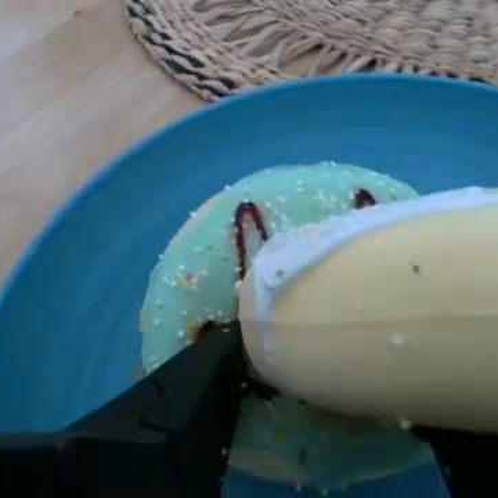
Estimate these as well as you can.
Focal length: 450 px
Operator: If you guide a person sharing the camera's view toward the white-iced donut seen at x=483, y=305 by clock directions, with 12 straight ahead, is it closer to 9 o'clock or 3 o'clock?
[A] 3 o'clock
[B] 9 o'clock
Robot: [A]
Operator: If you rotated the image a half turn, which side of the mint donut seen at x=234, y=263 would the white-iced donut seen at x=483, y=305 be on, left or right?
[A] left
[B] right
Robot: [A]
